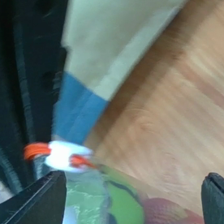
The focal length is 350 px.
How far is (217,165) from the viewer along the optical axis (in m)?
0.387

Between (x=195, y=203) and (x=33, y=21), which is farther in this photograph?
(x=195, y=203)

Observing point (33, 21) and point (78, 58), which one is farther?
point (78, 58)

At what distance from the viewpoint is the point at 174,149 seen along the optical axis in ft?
1.393

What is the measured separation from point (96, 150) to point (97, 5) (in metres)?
0.189

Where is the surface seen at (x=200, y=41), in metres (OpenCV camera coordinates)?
(0.121, -0.096, 0.476)

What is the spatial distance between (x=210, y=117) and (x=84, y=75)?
0.537 ft

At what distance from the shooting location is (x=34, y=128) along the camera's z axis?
0.158 meters

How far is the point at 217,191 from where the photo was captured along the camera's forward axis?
11.6 centimetres

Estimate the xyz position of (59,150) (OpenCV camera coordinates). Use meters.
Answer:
(-0.024, 0.018, 0.161)

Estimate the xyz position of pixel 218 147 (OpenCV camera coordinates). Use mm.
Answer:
(123, 41, 396)

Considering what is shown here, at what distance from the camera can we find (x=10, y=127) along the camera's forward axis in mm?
154

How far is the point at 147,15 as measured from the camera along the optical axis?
1.473ft

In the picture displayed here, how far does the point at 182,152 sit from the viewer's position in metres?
0.418

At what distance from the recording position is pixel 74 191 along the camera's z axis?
0.157 m

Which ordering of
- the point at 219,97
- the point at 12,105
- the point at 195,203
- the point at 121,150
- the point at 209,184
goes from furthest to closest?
the point at 121,150
the point at 219,97
the point at 195,203
the point at 12,105
the point at 209,184

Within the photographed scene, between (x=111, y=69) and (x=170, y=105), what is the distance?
0.090 m

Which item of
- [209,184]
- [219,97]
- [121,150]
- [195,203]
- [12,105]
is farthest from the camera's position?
[121,150]

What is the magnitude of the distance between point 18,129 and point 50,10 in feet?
0.177

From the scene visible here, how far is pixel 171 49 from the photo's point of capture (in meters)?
0.496

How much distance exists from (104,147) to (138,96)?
3.32 inches

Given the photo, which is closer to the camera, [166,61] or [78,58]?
[78,58]

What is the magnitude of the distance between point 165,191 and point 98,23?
0.718ft
